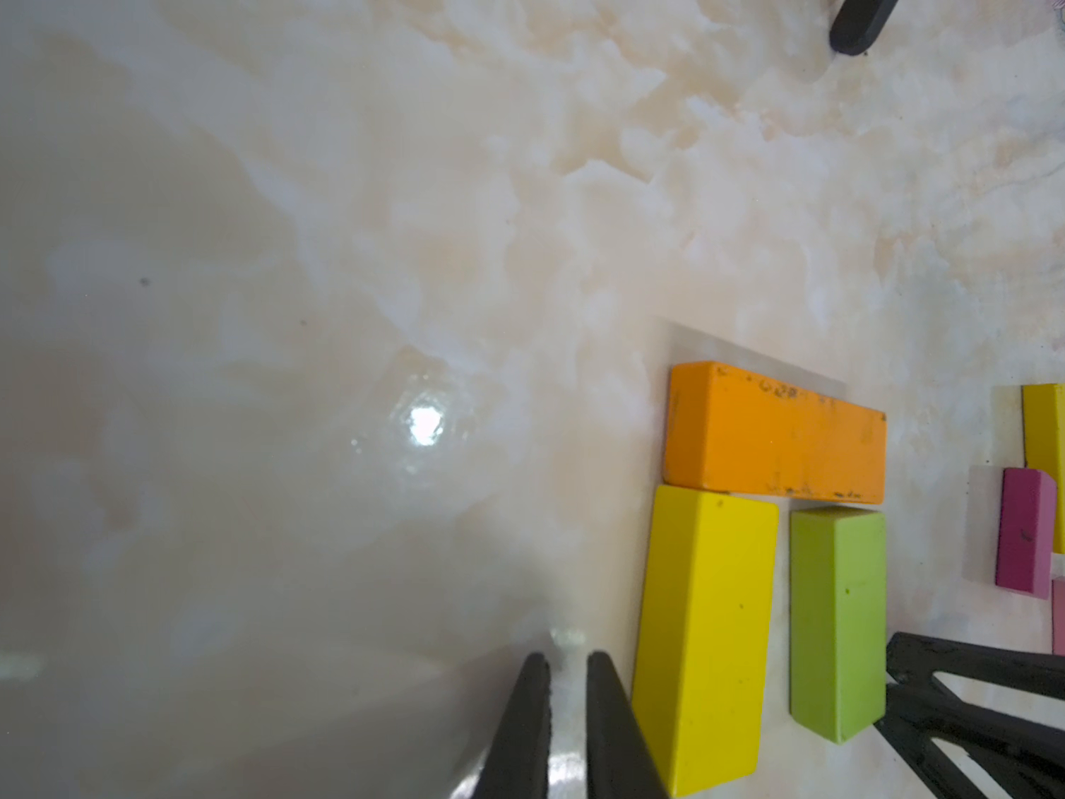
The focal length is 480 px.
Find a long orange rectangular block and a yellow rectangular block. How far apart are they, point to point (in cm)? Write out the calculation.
Long orange rectangular block: at (758, 436), depth ≈ 11.8 cm
Yellow rectangular block: at (697, 699), depth ≈ 10.3 cm
Difference across the image ≈ 5.6 cm
Depth difference = 11.8 - 10.3 = 1.5 cm
Distance = √(difference across the image² + depth difference²) = √(5.6² + 1.5²) = 5.8 cm
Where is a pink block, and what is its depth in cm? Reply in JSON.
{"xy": [1026, 487], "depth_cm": 24.8}
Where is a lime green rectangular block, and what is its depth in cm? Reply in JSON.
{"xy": [838, 537], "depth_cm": 13.7}
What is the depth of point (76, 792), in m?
0.061
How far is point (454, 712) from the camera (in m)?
0.089
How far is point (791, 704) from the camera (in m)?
0.142
